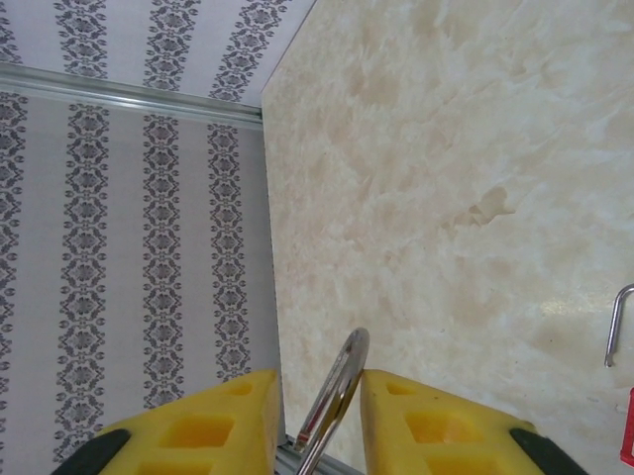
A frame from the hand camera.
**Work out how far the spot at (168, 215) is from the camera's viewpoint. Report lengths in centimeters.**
Somewhere near 79.8 cm.

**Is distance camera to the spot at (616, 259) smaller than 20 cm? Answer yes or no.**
No

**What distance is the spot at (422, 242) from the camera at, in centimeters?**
That's 40.5 cm.

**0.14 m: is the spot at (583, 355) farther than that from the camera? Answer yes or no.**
Yes

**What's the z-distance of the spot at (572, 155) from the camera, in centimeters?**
Maybe 27.1 cm.

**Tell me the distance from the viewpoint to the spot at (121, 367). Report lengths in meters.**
The depth is 0.696 m.

